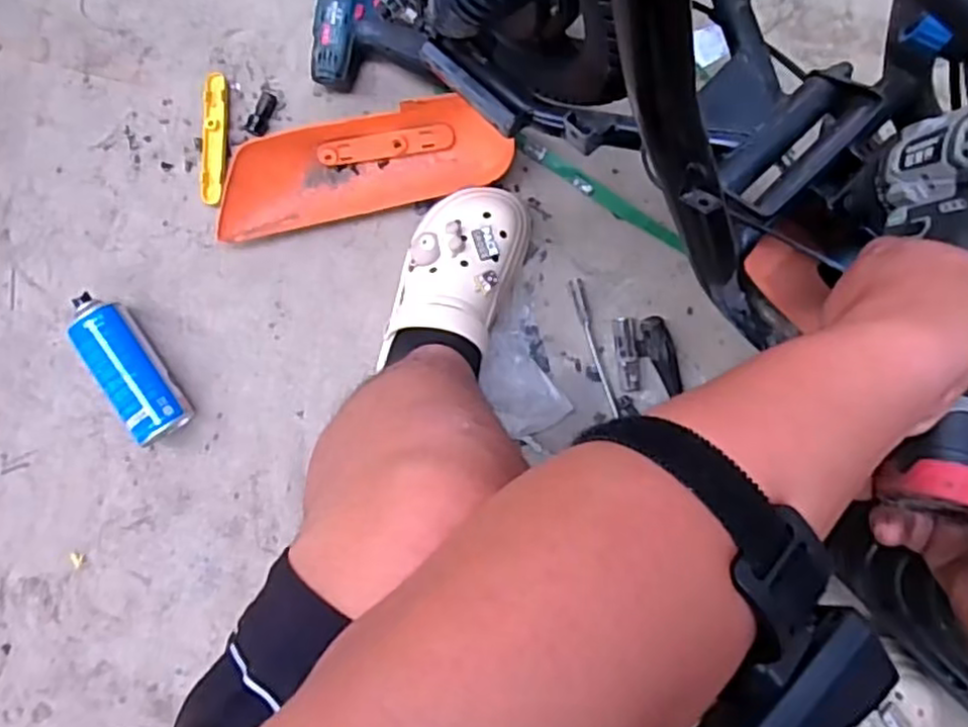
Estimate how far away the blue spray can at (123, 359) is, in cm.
77.4
